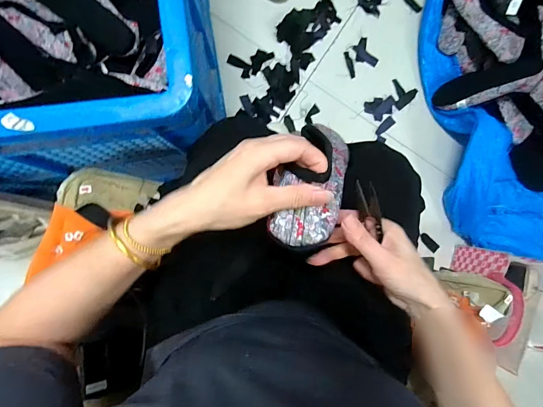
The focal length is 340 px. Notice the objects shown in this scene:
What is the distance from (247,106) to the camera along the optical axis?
0.88 meters

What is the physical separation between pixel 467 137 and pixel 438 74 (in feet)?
0.65

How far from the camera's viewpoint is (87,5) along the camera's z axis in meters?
0.66

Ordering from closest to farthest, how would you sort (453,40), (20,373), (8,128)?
1. (20,373)
2. (8,128)
3. (453,40)

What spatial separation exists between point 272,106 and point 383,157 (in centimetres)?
52.0

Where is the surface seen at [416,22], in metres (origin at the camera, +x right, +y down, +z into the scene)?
(0.415, -0.516, 0.918)

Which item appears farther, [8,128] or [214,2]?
[214,2]

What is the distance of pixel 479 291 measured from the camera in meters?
0.47

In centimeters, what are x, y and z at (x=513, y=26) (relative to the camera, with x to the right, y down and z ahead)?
(66.5, -48.7, 85.8)

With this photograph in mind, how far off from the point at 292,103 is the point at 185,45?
0.57 metres

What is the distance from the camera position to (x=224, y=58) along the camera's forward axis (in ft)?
2.92

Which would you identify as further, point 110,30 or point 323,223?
point 110,30

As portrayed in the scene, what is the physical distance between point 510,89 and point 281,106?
0.58 metres

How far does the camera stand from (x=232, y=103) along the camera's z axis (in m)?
0.88

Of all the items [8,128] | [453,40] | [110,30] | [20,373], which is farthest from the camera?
[453,40]

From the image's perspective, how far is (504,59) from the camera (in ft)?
2.59

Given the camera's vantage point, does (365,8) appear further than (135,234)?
Yes

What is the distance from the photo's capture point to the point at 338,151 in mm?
393

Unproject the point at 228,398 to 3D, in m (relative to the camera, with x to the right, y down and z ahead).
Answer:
(-0.029, 0.137, 0.239)

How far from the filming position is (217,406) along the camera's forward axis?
0.23 metres

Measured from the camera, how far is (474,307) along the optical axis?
466 millimetres

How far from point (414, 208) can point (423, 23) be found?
72.9 cm

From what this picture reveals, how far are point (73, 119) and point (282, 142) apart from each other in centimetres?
21.2
